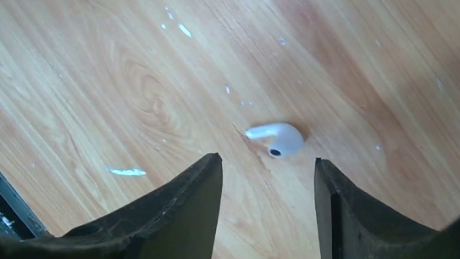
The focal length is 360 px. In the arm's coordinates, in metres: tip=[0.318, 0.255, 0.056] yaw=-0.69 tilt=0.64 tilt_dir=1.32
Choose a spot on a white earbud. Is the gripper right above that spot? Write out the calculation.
White earbud: at (277, 139)
Spot straight below the gripper: (294, 131)
Offset right in the picture ≈ -0.010 m
Offset up in the picture ≈ -0.005 m
Picture right, in the arm's axes = (cos(yaw), sin(yaw)) = (cos(-0.69), sin(-0.69)) = (0.771, -0.637)
Picture up, in the arm's axes = (-sin(yaw), cos(yaw)) = (0.637, 0.771)
Move = offset right × picture right + offset up × picture up = -0.010 × (0.771, -0.637) + (-0.005) × (0.637, 0.771) = (-0.011, 0.003) m
New position = tip + move = (0.318, 0.255) + (-0.011, 0.003) = (0.307, 0.258) m
Distance to move = √((-0.011)² + 0.003²) = 0.011 m
Lined up (within 0.02 m)? 0.011 < 0.02, so yes
